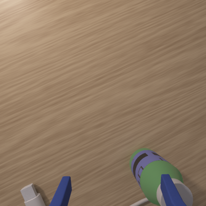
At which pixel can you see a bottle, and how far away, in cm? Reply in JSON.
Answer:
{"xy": [150, 176], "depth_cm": 19.8}

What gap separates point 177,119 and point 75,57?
184 mm

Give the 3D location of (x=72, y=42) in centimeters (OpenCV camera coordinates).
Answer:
(-4.5, -9.2, 29.1)

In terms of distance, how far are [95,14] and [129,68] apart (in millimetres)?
98

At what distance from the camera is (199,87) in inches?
11.62

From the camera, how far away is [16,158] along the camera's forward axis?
0.927 ft

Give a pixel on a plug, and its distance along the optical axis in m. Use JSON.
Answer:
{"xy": [31, 196], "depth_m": 0.268}

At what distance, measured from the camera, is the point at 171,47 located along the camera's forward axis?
296 mm

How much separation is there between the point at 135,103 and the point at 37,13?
19.8cm

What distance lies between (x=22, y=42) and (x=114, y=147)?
207 mm

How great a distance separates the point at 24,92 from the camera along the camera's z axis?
0.938 feet

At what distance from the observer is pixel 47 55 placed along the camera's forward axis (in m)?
0.29

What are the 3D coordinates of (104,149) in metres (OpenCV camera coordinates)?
(0.003, 0.070, 0.287)

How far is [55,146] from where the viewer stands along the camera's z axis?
285mm

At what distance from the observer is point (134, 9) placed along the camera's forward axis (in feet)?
0.97

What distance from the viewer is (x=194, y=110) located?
29.4cm
